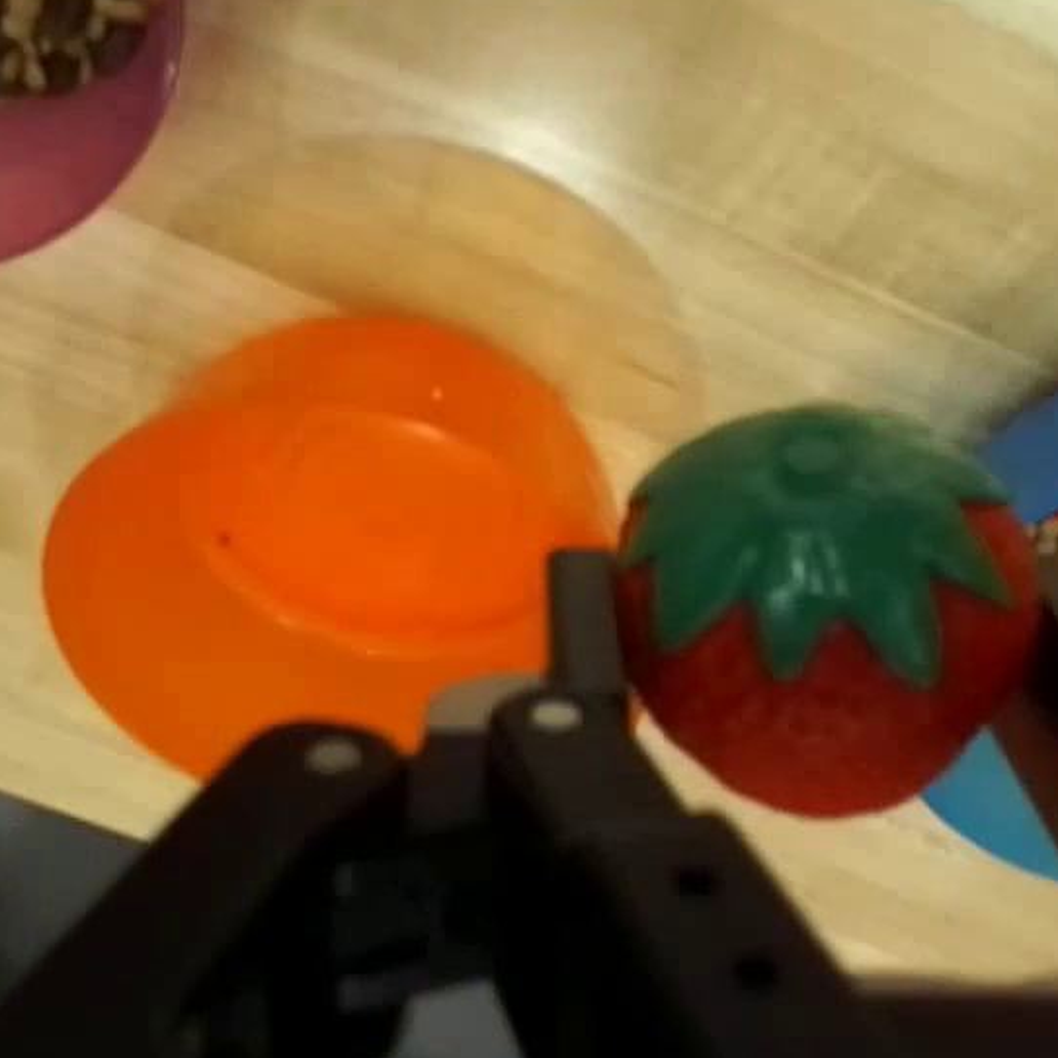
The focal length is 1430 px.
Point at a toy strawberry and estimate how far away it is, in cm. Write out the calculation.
Position in the image: (826, 725)
Edge pixels: (665, 459), (974, 738)
Apparent span = sqrt((974 - 665)^2 + (738 - 459)^2) = 416 px
Real span: about 4.3 cm
Depth = focal length * real span / apparent span = 1430 * 4.3 / 416 = 14.8 cm
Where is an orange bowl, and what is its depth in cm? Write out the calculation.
Position in the image: (342, 520)
Edge pixels: (93, 697), (556, 393)
Apparent span = sqrt((556 - 93)^2 + (697 - 393)^2) = 554 px
Real span: about 11.6 cm
Depth = focal length * real span / apparent span = 1430 * 11.6 / 554 = 29.9 cm
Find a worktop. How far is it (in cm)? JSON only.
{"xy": [967, 100], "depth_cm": 24.6}
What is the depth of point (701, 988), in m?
0.09
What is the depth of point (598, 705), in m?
0.13
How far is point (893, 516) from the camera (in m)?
0.14
